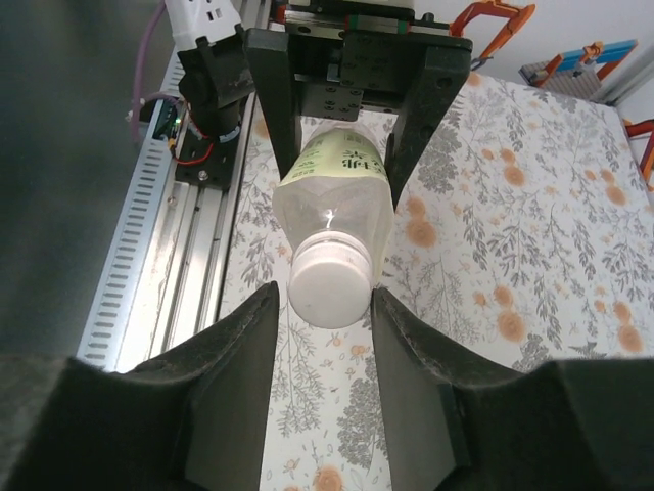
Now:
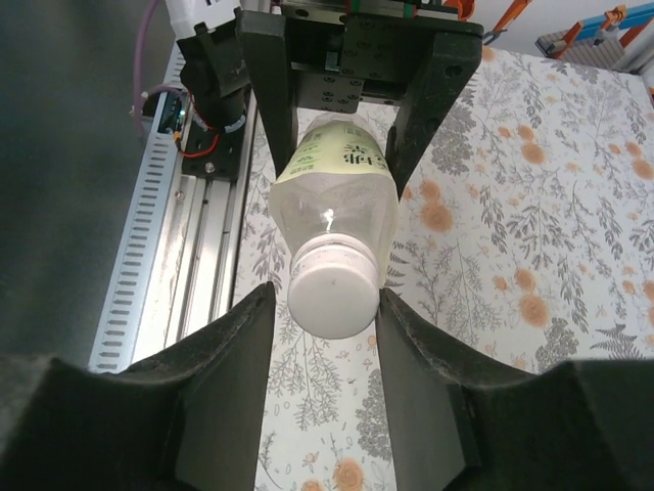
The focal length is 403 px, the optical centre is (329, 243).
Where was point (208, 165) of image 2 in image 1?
[202, 173]
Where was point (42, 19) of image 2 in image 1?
[42, 22]
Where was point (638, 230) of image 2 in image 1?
[610, 253]
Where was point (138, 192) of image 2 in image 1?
[130, 196]
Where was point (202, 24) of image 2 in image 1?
[204, 37]
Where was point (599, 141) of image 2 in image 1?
[576, 167]
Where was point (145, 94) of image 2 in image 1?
[142, 101]
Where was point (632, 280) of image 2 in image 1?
[603, 300]
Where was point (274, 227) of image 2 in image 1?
[264, 236]
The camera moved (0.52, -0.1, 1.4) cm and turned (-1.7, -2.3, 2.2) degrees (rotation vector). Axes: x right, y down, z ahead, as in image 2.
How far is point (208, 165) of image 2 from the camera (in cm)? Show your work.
Match in image 1: (202, 173)
Lens distortion: small
Corrected for the turn = (202, 173) rotated by (1.7, 2.3, -2.2) degrees = (216, 166)
Shift in x = 216 - 208 = 8 px, too small to triangulate
Depth by eye ≈ 50.4 cm
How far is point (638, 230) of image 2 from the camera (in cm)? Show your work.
Match in image 1: (610, 253)
Lens distortion: small
Corrected for the turn = (610, 253) rotated by (1.7, 2.3, -2.2) degrees = (635, 230)
Shift in x = 635 - 638 = -3 px, too small to triangulate
Depth by eye ≈ 60.5 cm
